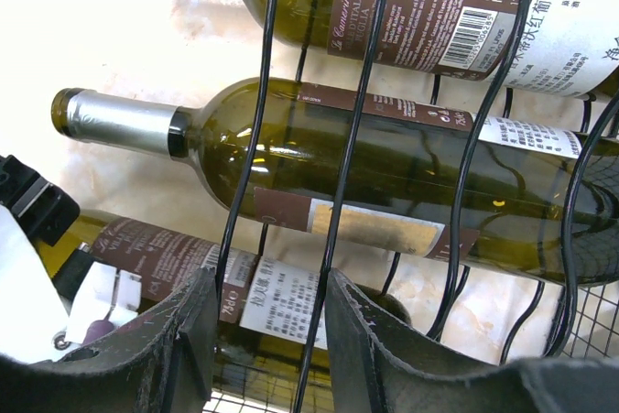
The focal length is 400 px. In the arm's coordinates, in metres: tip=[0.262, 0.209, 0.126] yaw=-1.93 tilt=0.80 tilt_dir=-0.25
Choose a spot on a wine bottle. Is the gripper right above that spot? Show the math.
Wine bottle: at (411, 139)
Going straight down, the gripper lands at: (293, 241)
Offset right in the image ≈ 0.057 m
Offset up in the image ≈ 0.056 m
Image right, in the arm's axes = (cos(yaw), sin(yaw)) = (cos(-1.93), sin(-1.93)) = (-0.352, -0.936)
Image up, in the arm's axes = (-sin(yaw), cos(yaw)) = (0.936, -0.352)
Move = offset right × image right + offset up × image up = 0.057 × (-0.352, -0.936) + 0.056 × (0.936, -0.352) = (0.032, -0.073) m
New position = tip + move = (0.262, 0.209) + (0.032, -0.073) = (0.294, 0.136) m
Length of the move = √(0.032² + (-0.073)²) = 0.080 m
Lined up (within 0.02 m)? 0.080 ≥ 0.02, so no
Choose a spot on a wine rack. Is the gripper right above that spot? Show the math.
Wine rack: at (611, 324)
Going straight down, the gripper lands at: (293, 241)
Offset right in the image ≈ 0.191 m
Offset up in the image ≈ -0.044 m
Image right, in the arm's axes = (cos(yaw), sin(yaw)) = (cos(-1.93), sin(-1.93)) = (-0.352, -0.936)
Image up, in the arm's axes = (-sin(yaw), cos(yaw)) = (0.936, -0.352)
Move = offset right × image right + offset up × image up = 0.191 × (-0.352, -0.936) + (-0.044) × (0.936, -0.352) = (-0.108, -0.163) m
New position = tip + move = (0.262, 0.209) + (-0.108, -0.163) = (0.154, 0.046) m
Length of the move = √((-0.108)² + (-0.163)²) = 0.196 m
Lined up (within 0.02 m)? 0.196 ≥ 0.02, so no
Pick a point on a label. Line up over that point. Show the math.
Label: at (282, 292)
Going straight down, the gripper lands at: (293, 241)
Offset right in the image ≈ 0.000 m
Offset up in the image ≈ -0.016 m
Image right, in the arm's axes = (cos(yaw), sin(yaw)) = (cos(-1.93), sin(-1.93)) = (-0.352, -0.936)
Image up, in the arm's axes = (-sin(yaw), cos(yaw)) = (0.936, -0.352)
Move = offset right × image right + offset up × image up = 0.000 × (-0.352, -0.936) + (-0.016) × (0.936, -0.352) = (-0.015, 0.006) m
New position = tip + move = (0.262, 0.209) + (-0.015, 0.006) = (0.247, 0.215) m
Length of the move = √((-0.015)² + 0.006²) = 0.016 m
Already lined up (within 0.02 m)? 0.016 < 0.02, so yes
